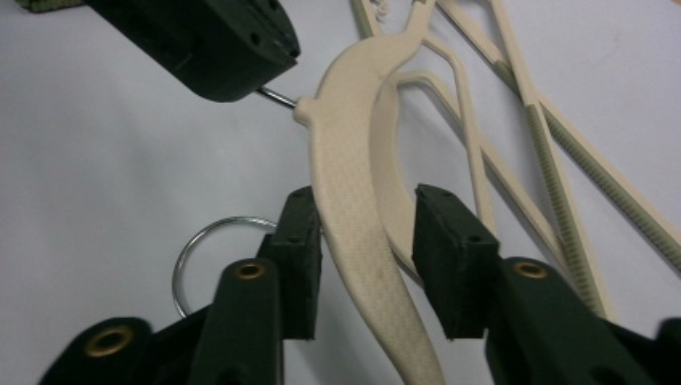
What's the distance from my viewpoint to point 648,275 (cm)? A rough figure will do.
I'd estimate 15 centimetres.
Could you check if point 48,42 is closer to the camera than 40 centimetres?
Yes
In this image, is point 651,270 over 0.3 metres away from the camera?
No
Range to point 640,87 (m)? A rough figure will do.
0.22 metres, roughly.
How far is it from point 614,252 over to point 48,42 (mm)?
About 306 millimetres apart.
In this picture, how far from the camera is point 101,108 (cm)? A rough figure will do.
It's 17 centimetres away.
